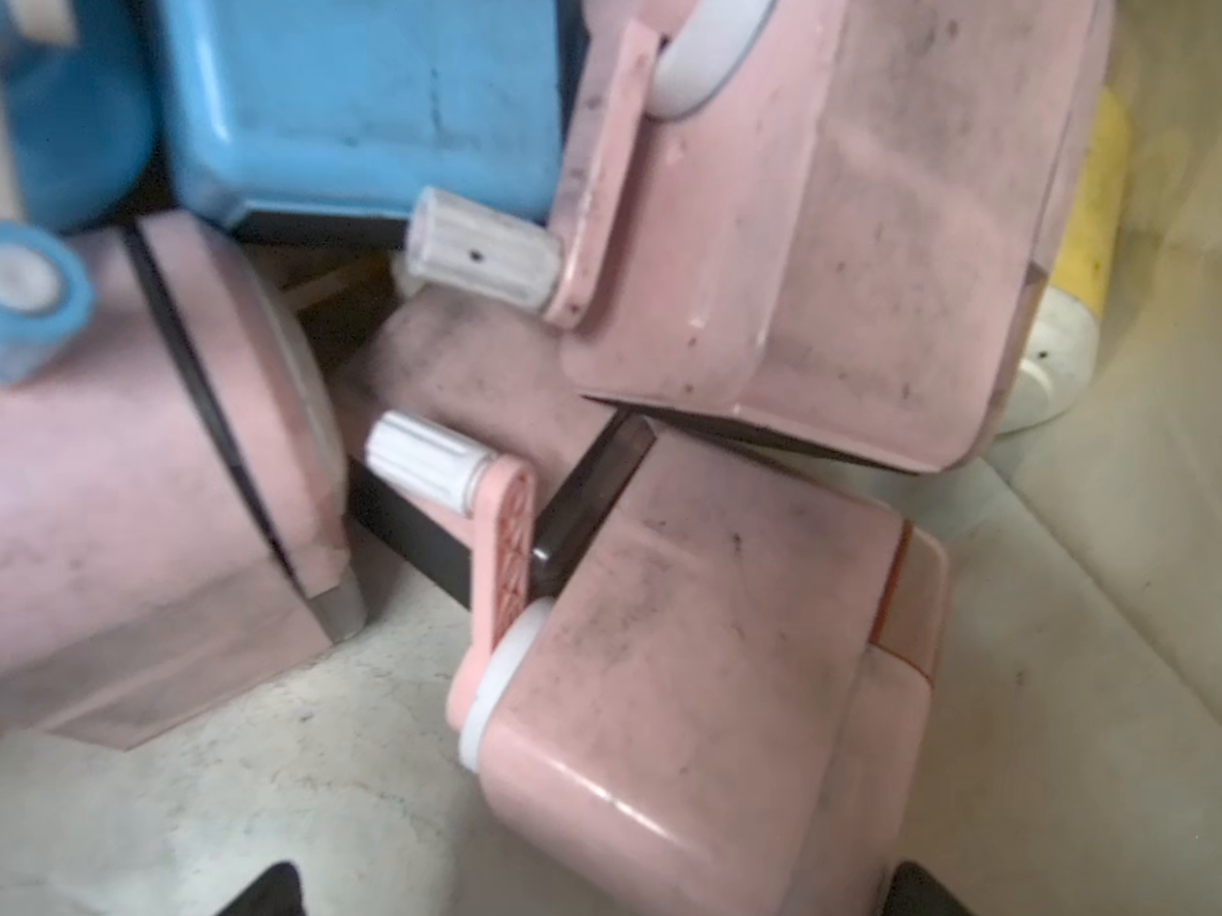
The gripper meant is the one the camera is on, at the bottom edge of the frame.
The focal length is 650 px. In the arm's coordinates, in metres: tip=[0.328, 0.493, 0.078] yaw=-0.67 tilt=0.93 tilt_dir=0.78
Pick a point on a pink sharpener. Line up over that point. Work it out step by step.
Pink sharpener: pixel (701, 738)
Spot straight below the gripper: (555, 902)
Error right in the image ≈ 0.015 m
Error up in the image ≈ 0.022 m
Image right, in the arm's axes = (cos(yaw), sin(yaw)) = (cos(-0.67), sin(-0.67)) = (0.784, -0.621)
Image up, in the arm's axes = (-sin(yaw), cos(yaw)) = (0.621, 0.784)
Move = error right · image right + error up · image up = 0.015 · (0.784, -0.621) + 0.022 · (0.621, 0.784) = (0.025, 0.008) m
Goal = tip + move = (0.328, 0.493) + (0.025, 0.008) = (0.353, 0.501) m
Length of the move = √(0.025² + 0.008²) = 0.026 m
Lined up before the move (within 0.02 m)? 0.026 ≥ 0.02, so no
